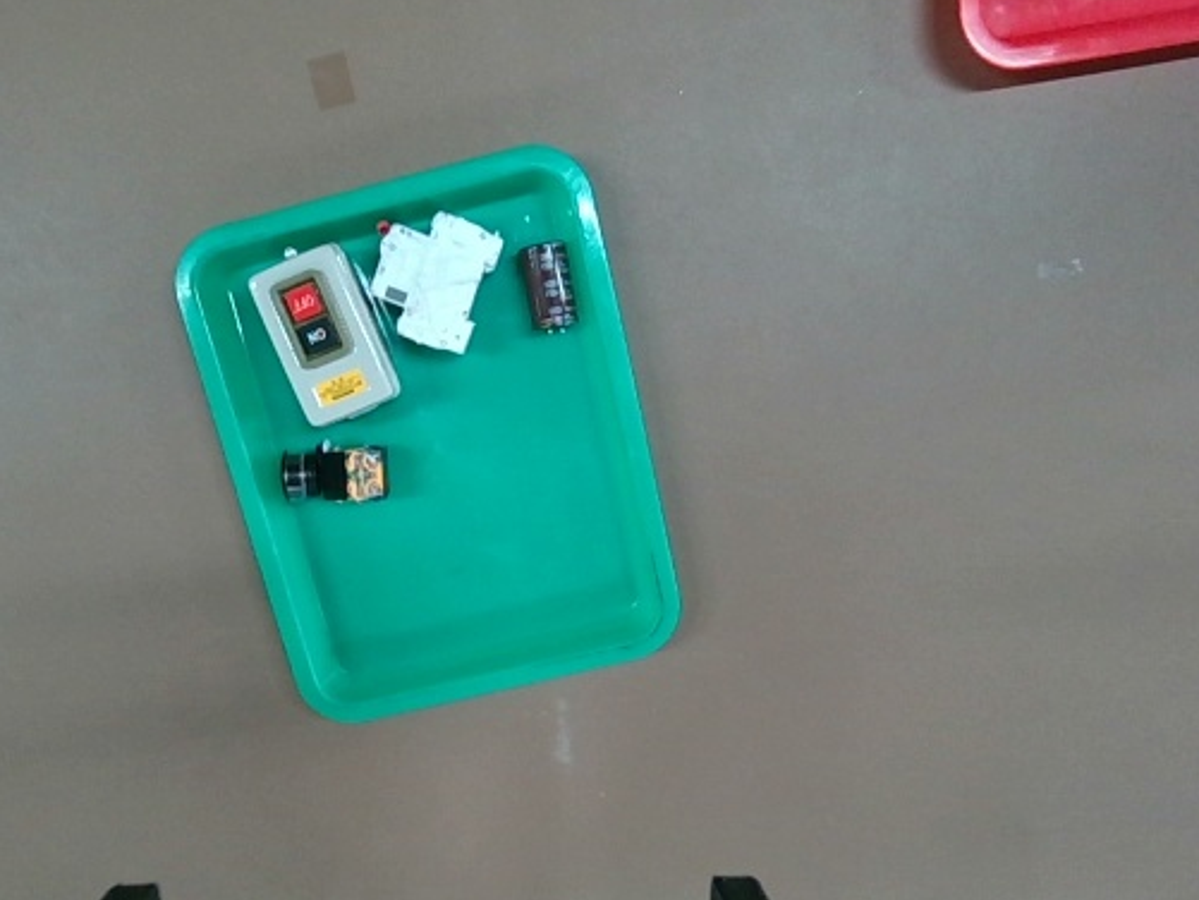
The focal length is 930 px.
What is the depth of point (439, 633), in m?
0.645
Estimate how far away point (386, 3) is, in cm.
55.8
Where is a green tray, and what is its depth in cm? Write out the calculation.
Position in the image: (510, 566)
Endpoints: (372, 187), (487, 691)
Apparent size = sqrt((487 - 372)**2 + (691 - 187)**2) = 517 px
Real size ~ 33.2 cm
Depth = focal length * real size / apparent size = 930 * 33.2 / 517 = 59.7 cm
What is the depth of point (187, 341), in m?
0.603
